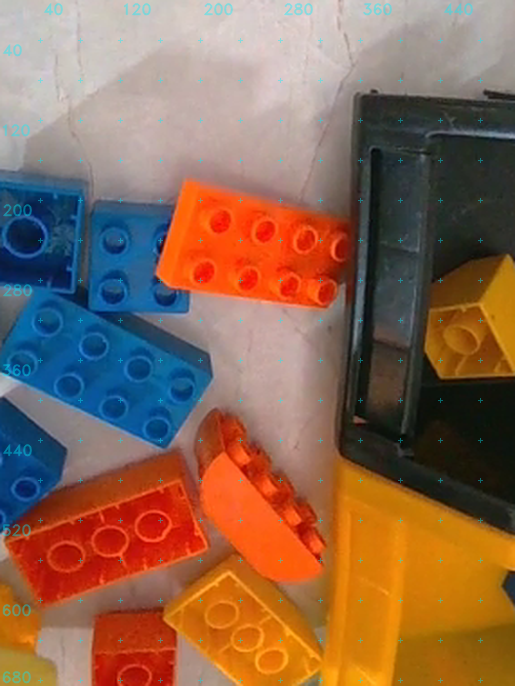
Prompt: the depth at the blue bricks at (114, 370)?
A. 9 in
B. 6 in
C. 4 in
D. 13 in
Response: A

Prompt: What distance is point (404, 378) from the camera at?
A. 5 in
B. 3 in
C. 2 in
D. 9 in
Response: D

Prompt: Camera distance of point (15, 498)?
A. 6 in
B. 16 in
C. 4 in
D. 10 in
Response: D

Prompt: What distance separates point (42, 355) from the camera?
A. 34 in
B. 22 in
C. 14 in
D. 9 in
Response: D

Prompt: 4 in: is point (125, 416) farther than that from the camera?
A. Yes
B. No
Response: A

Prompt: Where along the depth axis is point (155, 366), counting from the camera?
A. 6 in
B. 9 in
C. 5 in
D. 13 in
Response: B

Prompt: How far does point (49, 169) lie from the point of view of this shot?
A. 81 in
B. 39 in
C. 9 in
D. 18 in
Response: C

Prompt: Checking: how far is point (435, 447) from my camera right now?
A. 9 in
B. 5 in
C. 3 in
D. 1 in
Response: A

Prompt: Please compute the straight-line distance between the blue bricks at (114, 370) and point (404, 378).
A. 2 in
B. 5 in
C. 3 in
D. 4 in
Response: D

